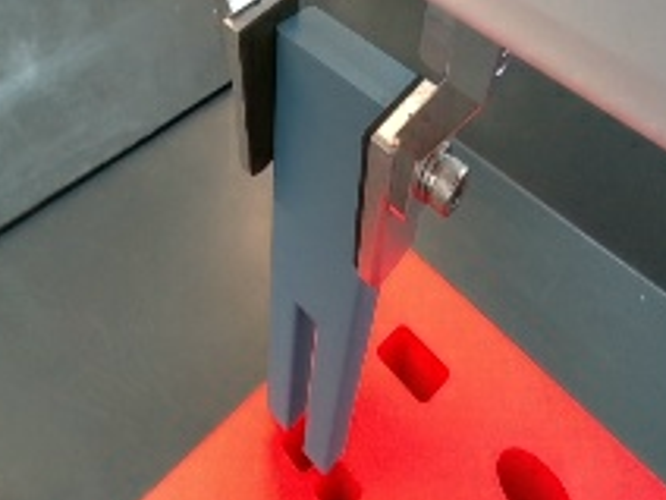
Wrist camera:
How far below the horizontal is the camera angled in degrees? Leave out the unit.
45

